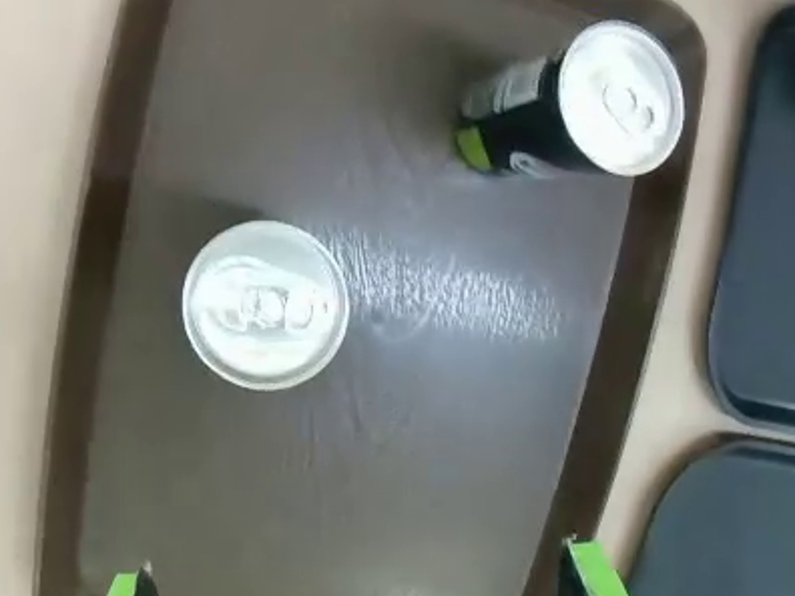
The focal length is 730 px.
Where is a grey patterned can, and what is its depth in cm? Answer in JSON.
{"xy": [263, 306], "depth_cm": 22.6}
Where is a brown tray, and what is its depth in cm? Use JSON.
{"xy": [352, 464], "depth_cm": 36.9}
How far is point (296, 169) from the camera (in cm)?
33.3
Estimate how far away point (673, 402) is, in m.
0.394
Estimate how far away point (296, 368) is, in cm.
23.2
